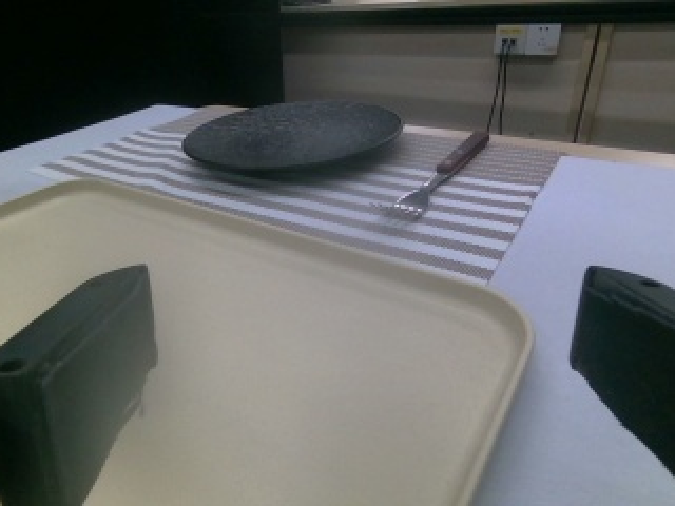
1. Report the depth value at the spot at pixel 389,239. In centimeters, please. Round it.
about 29 cm
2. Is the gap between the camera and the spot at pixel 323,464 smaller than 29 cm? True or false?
true
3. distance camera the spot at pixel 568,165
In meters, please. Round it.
about 0.38 m
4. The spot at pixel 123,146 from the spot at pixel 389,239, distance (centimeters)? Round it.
about 36 cm
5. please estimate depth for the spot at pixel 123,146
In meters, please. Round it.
about 0.50 m
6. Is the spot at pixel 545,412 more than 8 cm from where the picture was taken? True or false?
true
